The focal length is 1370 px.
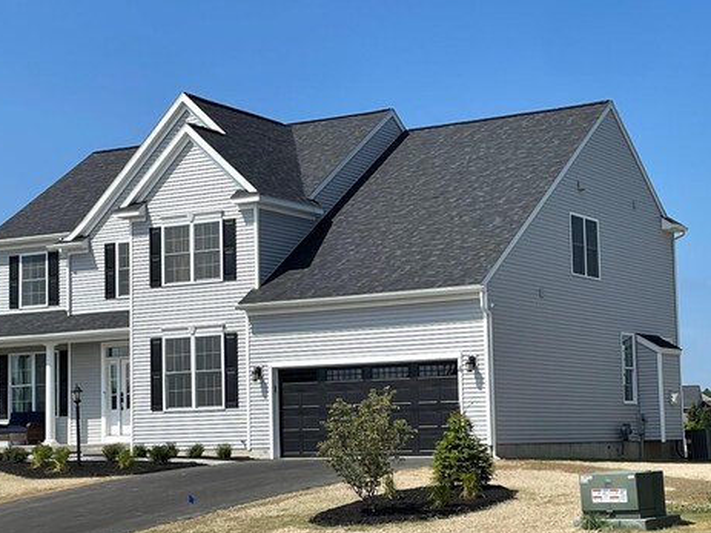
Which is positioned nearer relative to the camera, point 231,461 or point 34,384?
point 231,461

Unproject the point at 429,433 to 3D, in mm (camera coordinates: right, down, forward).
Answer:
(1722, 3911, 31898)

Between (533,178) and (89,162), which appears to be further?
(89,162)

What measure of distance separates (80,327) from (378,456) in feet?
57.3

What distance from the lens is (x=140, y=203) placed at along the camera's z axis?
36.8m

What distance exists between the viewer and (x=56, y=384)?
130 feet

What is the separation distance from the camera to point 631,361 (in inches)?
1492

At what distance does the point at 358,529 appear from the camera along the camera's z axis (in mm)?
22065

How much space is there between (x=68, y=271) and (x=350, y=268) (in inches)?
424

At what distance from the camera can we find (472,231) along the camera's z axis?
33.8 meters

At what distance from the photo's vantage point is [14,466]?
34050 millimetres

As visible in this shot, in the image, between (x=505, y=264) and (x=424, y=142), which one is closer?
(x=505, y=264)

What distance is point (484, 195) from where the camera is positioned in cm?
3532

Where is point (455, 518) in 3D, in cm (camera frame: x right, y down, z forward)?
(163, 410, 2222)

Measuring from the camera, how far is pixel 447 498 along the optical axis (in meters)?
23.2

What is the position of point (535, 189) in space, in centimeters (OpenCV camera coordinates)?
(453, -194, 3464)

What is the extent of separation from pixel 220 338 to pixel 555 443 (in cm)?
894

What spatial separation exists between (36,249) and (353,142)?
10.7 meters

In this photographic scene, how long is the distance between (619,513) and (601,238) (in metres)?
17.5

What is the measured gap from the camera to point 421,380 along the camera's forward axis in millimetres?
32123

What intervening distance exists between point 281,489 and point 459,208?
10.9m
